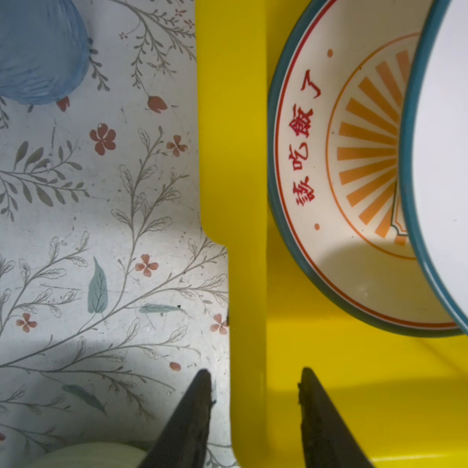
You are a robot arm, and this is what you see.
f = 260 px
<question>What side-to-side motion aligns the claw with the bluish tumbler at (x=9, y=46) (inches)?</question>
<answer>Roughly 4.0in to the left.</answer>
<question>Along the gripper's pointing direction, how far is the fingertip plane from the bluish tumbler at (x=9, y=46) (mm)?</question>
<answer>Approx. 74mm.</answer>
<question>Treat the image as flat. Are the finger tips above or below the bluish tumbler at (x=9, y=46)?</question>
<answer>The finger tips appear below the bluish tumbler at (x=9, y=46) in the image.</answer>
